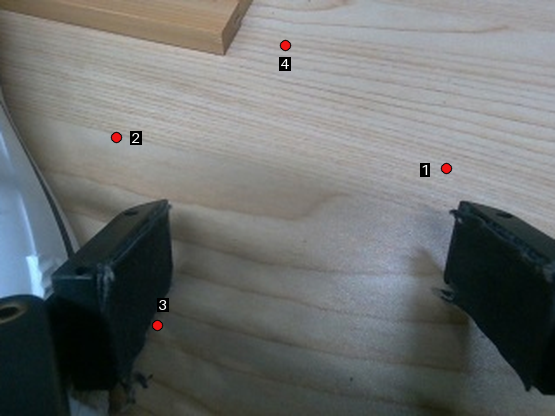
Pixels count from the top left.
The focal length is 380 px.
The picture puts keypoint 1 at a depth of 122mm.
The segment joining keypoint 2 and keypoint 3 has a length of 66mm.
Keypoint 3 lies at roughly 97mm from the camera.
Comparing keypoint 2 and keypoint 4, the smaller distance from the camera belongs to keypoint 2.
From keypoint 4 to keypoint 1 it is 78mm.
